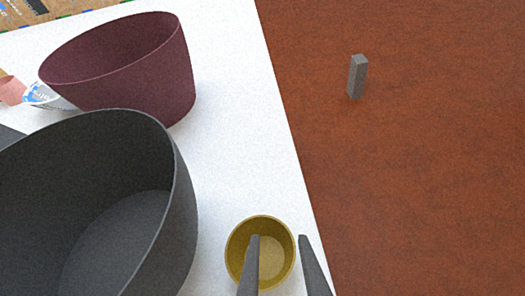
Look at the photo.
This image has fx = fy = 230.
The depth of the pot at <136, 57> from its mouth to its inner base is 100 mm.
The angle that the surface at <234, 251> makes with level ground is 68°.
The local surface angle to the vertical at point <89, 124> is 4°.
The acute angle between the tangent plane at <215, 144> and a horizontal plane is 0°.
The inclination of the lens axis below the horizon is 50°.
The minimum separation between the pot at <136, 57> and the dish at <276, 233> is 179 mm.
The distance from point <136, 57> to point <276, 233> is 353 mm.
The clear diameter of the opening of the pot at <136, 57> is 169 mm.
